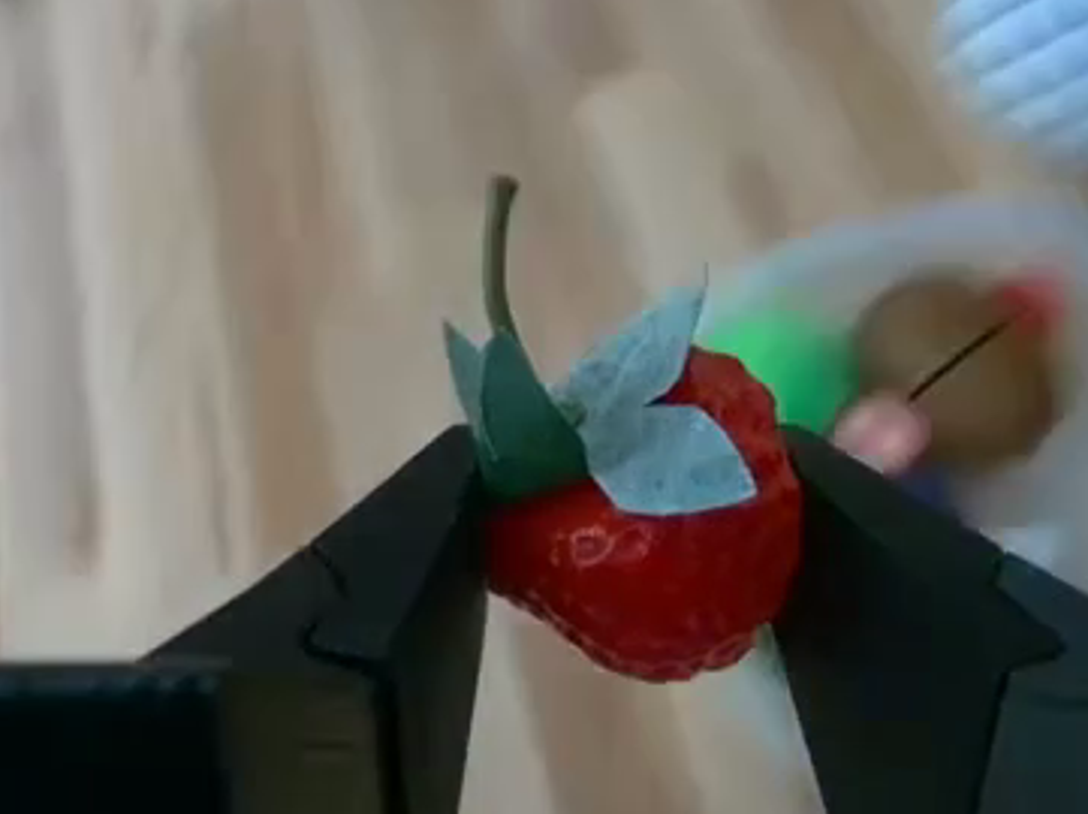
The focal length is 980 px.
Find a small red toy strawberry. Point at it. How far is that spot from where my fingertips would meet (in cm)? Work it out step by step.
Where the fingertips would meet: at (643, 478), depth: about 11.0 cm
Small red toy strawberry: at (643, 535), depth: about 8.4 cm
Forward = object depth - fingertip depth = 8.4 - 11.0 = -2.6 cm
Right of the fingertips: about -0.2 cm
Down from the fingertips: about 0.1 cm
Straight-line distance = sqrt(forward^2 + right^2 + down^2) = sqrt((-2.6)^2 + (-0.2)^2 + 0.1^2) = 2.6 cm
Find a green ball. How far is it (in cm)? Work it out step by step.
Location: (797, 354)
Edge pixels: (747, 316), (843, 408)
Span in pixels = sqrt((843 - 747)^2 + (408 - 316)^2) = 133 px
True span: about 4.1 cm
Distance from the camera = focal length * true span / span in pixels = 980 * 4.1 / 133 = 30.2 cm
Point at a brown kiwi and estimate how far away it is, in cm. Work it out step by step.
Location: (944, 345)
Edge pixels: (887, 292), (1035, 447)
Span in pixels = sqrt((1035 - 887)^2 + (447 - 292)^2) = 214 px
True span: about 6.2 cm
Distance from the camera = focal length * true span / span in pixels = 980 * 6.2 / 214 = 28.4 cm
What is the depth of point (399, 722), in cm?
6.2
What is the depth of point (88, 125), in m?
0.44
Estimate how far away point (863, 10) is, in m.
0.41
